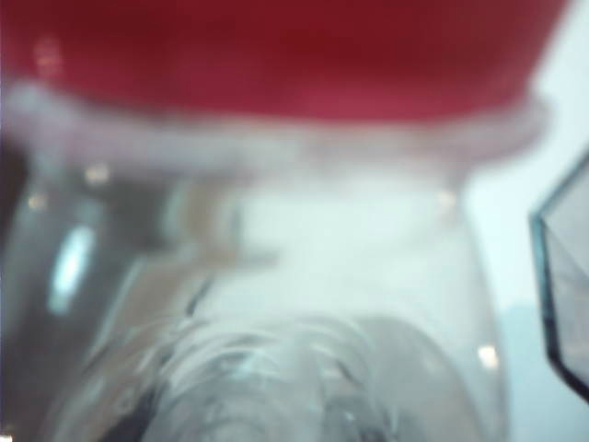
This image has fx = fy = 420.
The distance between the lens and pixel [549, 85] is 7.9 inches.
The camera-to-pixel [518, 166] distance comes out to 7.8 inches.
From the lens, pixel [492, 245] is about 7.8 inches away.
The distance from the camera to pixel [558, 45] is 8.1 inches.
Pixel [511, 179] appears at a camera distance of 7.9 inches.
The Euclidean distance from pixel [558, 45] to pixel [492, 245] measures 4.1 inches.
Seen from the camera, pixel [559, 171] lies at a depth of 7.3 inches.
